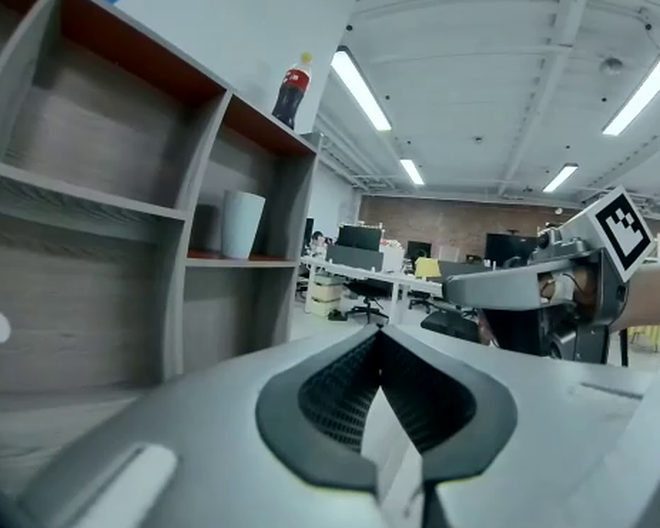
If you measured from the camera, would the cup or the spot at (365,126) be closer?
the cup
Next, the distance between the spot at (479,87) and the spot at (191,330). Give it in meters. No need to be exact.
2.9 m
